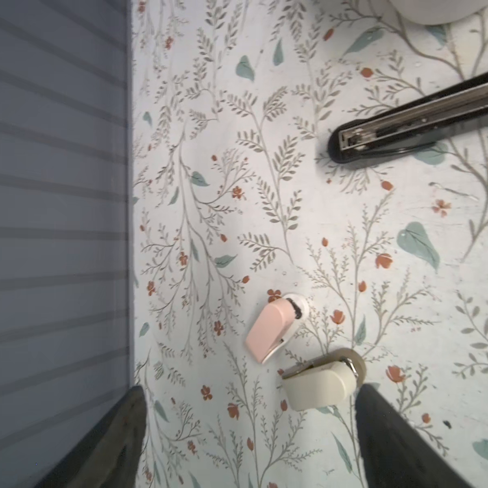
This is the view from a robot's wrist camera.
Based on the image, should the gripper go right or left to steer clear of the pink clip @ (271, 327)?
left
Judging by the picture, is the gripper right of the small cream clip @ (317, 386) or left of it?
left
